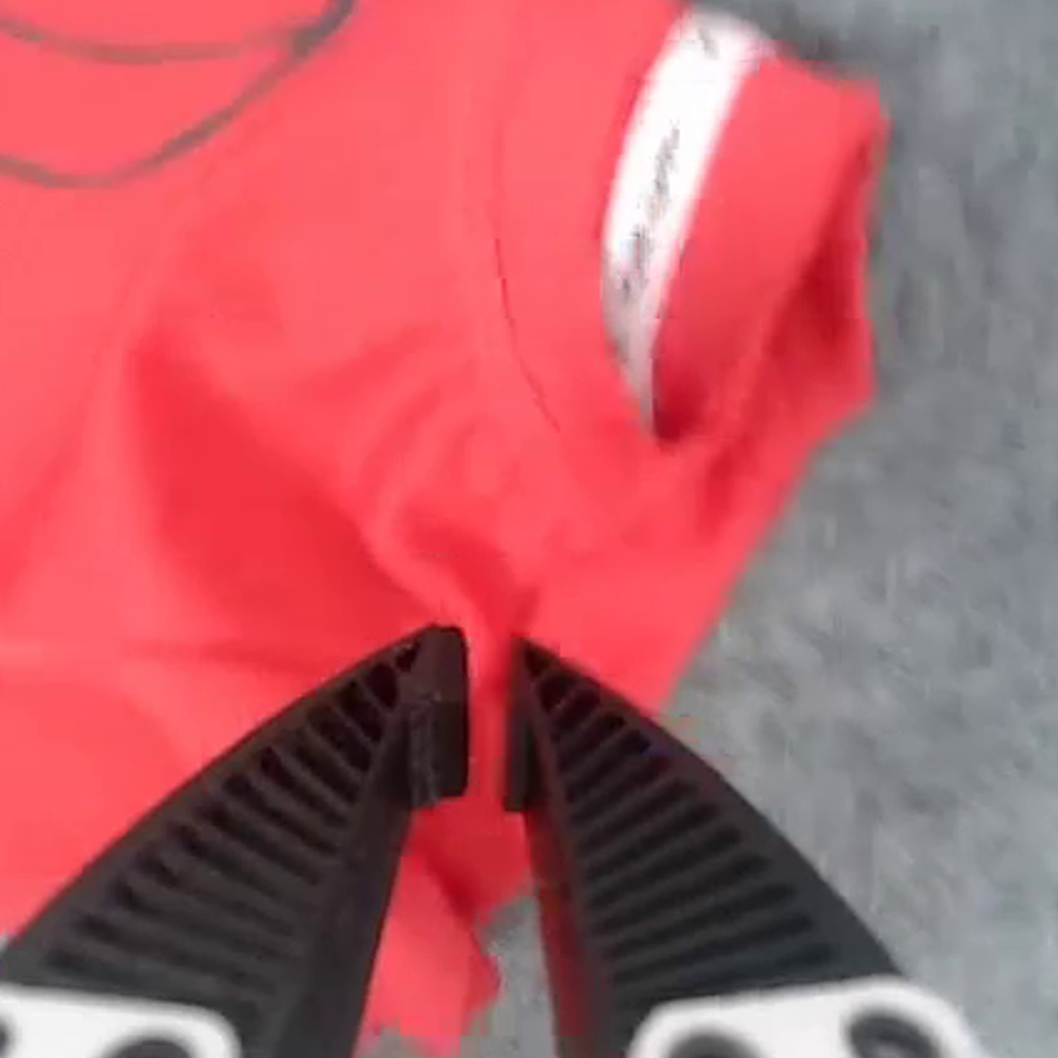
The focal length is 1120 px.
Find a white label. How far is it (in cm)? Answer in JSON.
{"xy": [670, 182], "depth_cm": 15.1}
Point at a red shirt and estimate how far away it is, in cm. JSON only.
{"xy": [222, 379], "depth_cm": 16.9}
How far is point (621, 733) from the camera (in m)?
0.113
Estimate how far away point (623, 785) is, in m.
0.106
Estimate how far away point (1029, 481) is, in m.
0.197
